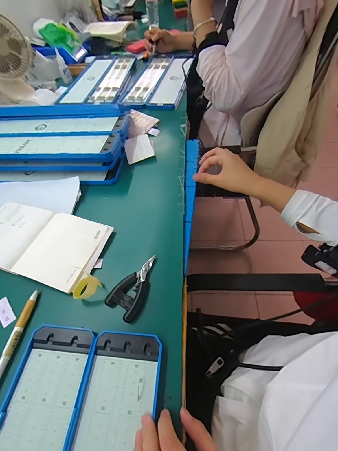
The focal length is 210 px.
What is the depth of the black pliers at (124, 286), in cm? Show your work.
Edges: (154, 255), (108, 306)
Real size parallel to the image plane ≈ 10.1 cm
Apparent size = √((154 - 108)² + (306 - 255)²) = 69 px
Distance from the camera = focal length × real size / apparent size = 210 × 10.1 / 69 = 30.7 cm
